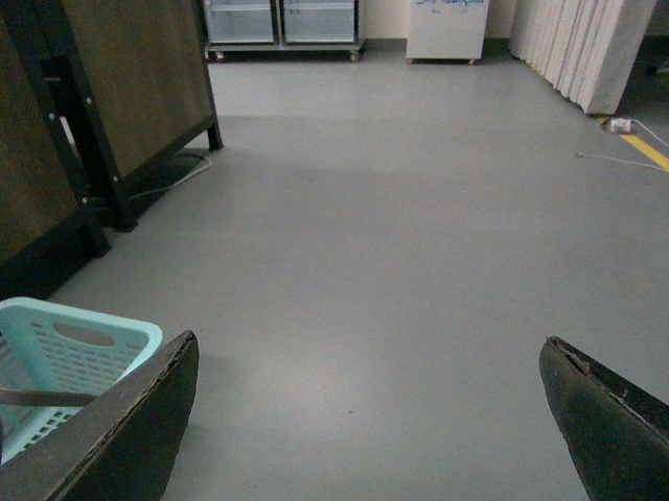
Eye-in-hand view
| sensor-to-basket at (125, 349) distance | 0.57 m |
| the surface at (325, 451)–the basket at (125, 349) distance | 0.32 m |
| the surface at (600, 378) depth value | 0.08 m |
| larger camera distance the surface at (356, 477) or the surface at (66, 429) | The surface at (356, 477) |
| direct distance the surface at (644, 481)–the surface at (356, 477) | 0.59 m |
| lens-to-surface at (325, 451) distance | 0.62 m |
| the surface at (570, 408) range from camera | 0.09 m |
